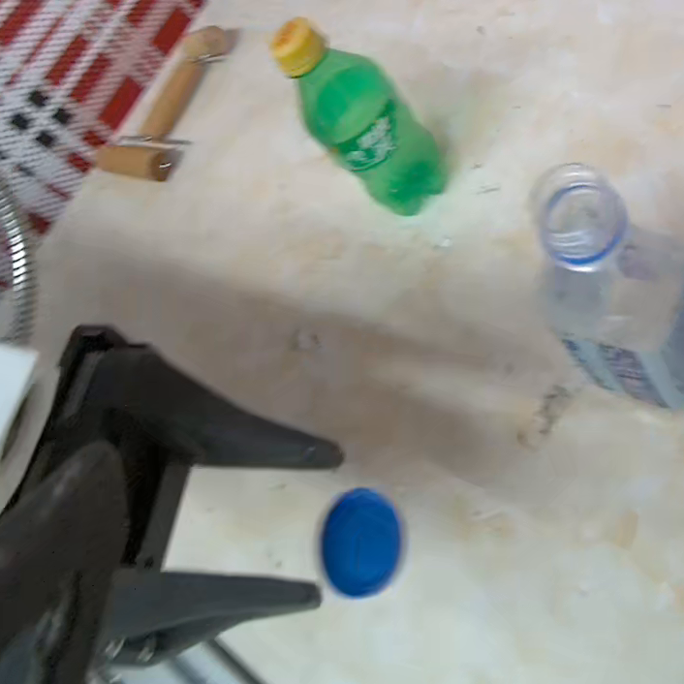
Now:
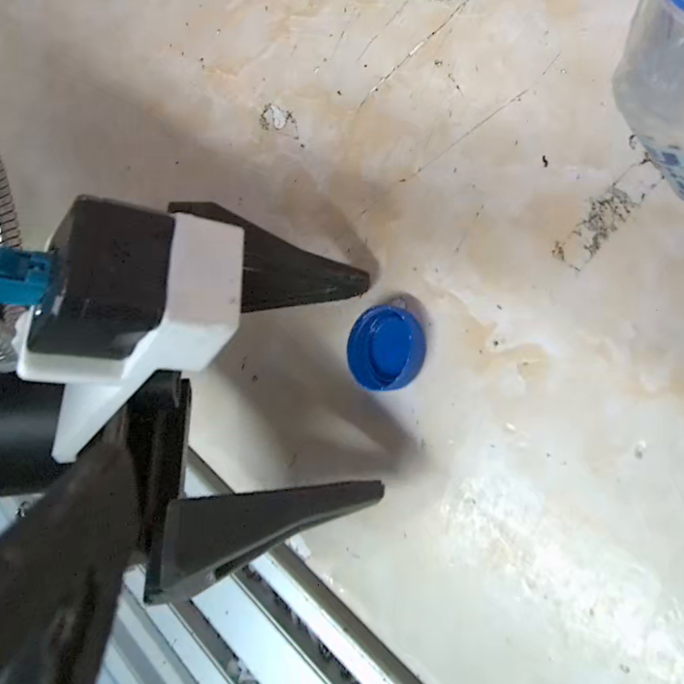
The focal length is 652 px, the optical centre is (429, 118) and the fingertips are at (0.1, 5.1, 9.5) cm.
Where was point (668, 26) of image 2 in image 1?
[553, 265]
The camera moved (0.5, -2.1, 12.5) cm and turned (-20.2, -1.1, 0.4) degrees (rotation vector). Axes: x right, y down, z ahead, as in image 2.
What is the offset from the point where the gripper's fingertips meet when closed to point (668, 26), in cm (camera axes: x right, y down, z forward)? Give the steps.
Same point in image 1: (553, 265)
Lens distortion: small
With the camera's turn undone = (553, 265) rotated by (20.2, 1.1, -0.4) degrees = (564, 31)
Disparity in x = 564 - 668 = -104 px
Pixels from centre = 564 - 429 = 135 px
Depth = (focal length * move right - pixels from centre * move ahead) / disparity = (652 * 0.5 - 135 * 12.5) / (-104) = (326 - 1687.5) / (-104) = -1361.5 / (-104) = 13.1 cm
Right of the camera = (x - centre x) * depth / focal length = (668 - 429) * 13.1 / 652 = 4.8 cm
Down from the camera = (y - centre y) * depth / focal length = (26 - 118) * 13.1 / 652 = -1.8 cm
Offset = (right, down, depth) - fingertips = (4.8, -1.8, 13.1) - (0.1, 5.1, 9.5) = (4.7, -6.9, 3.6) cm
Between the fingers? no
